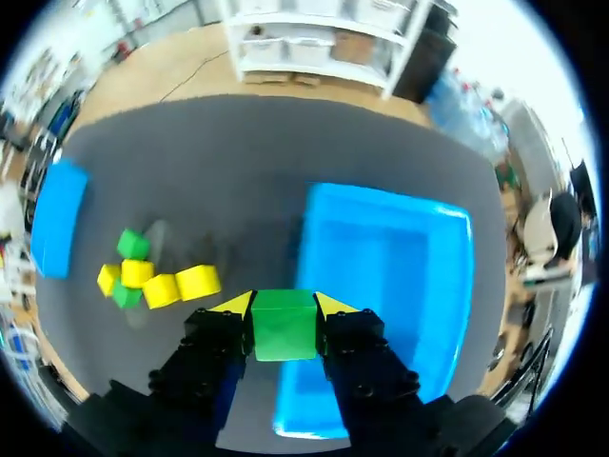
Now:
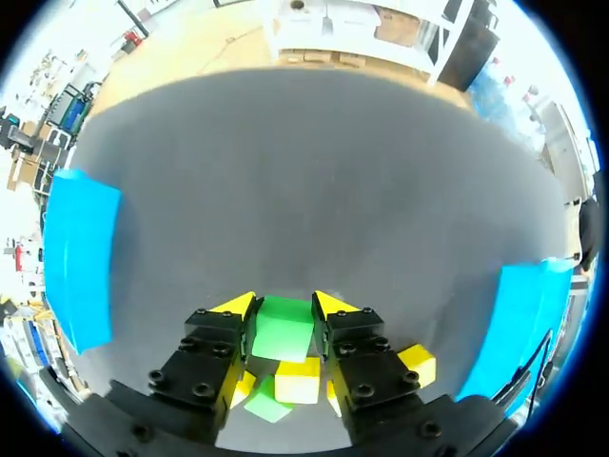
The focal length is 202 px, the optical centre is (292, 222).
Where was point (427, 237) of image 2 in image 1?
[216, 188]
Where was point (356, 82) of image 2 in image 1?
[207, 105]
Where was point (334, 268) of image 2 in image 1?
[164, 207]
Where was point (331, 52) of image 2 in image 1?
[289, 73]
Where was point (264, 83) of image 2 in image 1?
[164, 114]
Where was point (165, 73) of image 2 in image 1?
[147, 90]
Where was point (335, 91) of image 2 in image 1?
[193, 114]
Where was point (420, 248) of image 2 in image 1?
[209, 195]
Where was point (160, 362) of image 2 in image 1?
[92, 280]
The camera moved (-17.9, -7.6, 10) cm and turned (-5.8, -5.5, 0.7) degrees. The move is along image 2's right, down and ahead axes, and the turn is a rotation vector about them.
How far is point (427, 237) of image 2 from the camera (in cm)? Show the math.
Same point in image 1: (216, 188)
Lens distortion: too large to triangulate
Depth by eye: about 13.5 cm
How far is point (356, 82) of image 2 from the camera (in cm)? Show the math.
Same point in image 1: (207, 105)
Lens distortion: too large to triangulate
Depth by eye: about 15.9 cm
